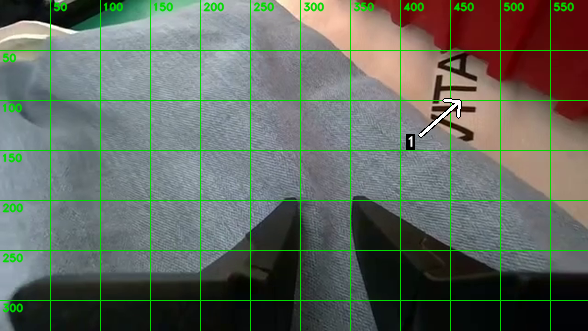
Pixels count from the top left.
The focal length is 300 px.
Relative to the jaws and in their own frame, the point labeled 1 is 7.7 centimetres right, 3.3 centimetres up and 6.2 centimetres forward.
